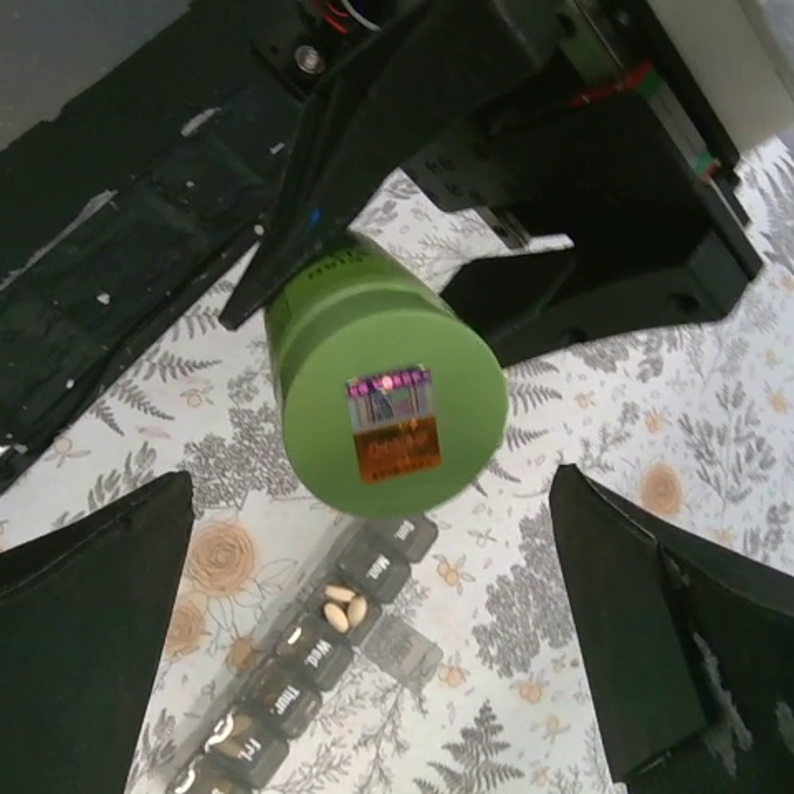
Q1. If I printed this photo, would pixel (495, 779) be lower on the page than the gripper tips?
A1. Yes.

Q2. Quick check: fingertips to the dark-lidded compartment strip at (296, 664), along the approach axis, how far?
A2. About 4 centimeters along the axis.

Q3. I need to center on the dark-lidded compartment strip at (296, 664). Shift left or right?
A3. Pretty sure it's left.

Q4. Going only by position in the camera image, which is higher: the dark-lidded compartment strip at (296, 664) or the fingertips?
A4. The fingertips are higher in the camera image.

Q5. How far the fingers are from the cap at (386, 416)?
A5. 2 centimeters, roughly.

